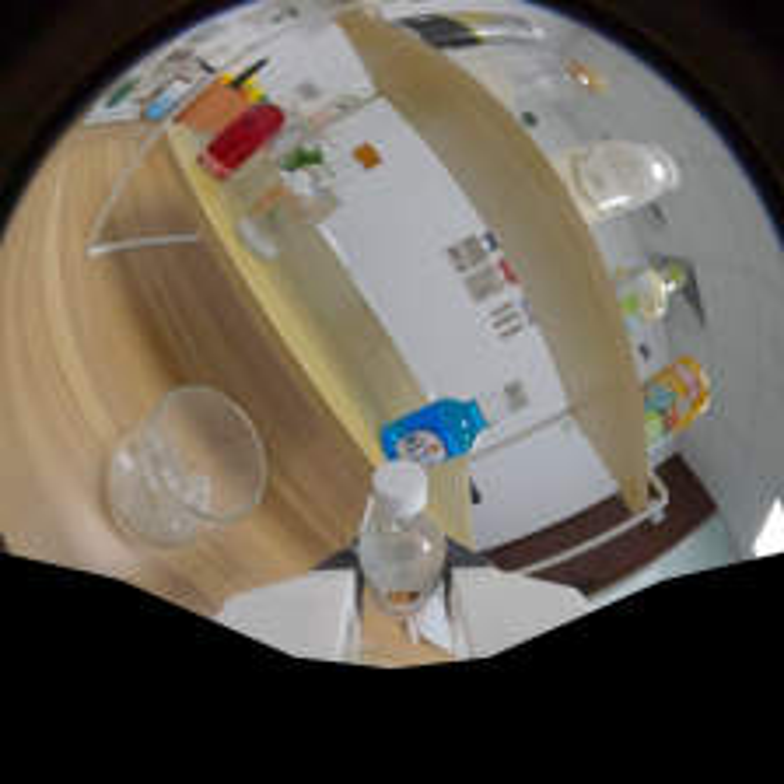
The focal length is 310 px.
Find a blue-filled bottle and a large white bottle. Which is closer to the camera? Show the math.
Blue-filled bottle: at (446, 428), depth ≈ 18.6 cm
Large white bottle: at (400, 551), depth ≈ 9.1 cm
Comparison: 9.1 < 18.6
Answer: large white bottle
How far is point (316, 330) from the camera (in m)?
0.20
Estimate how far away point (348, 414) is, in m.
0.18
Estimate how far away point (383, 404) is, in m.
0.24
